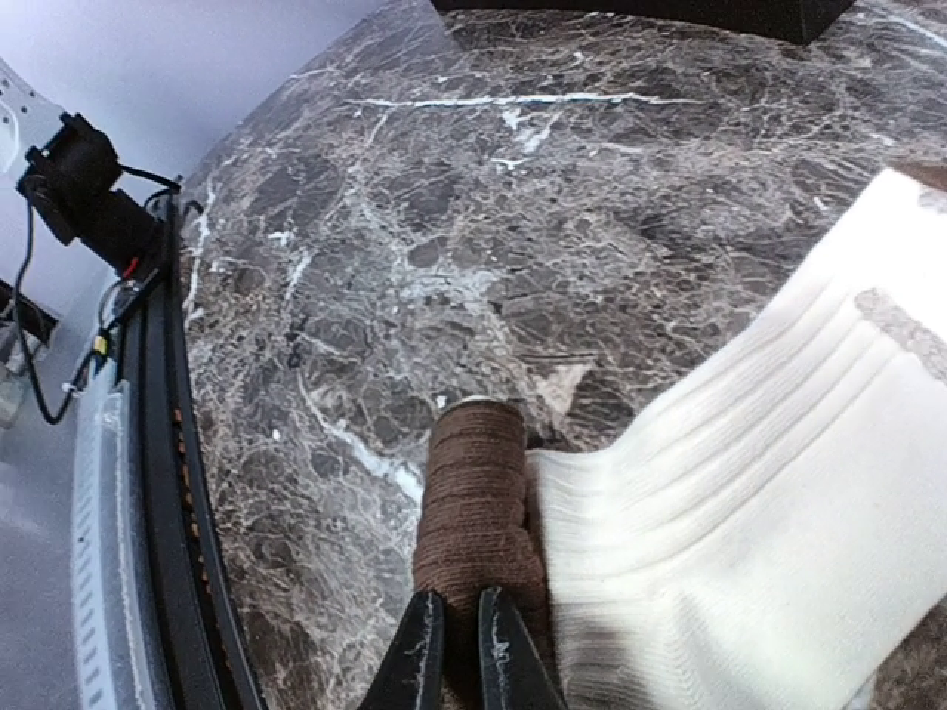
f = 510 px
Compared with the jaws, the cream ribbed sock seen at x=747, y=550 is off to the right.
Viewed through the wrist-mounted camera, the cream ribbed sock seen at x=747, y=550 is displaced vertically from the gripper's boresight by 1.5 cm up.
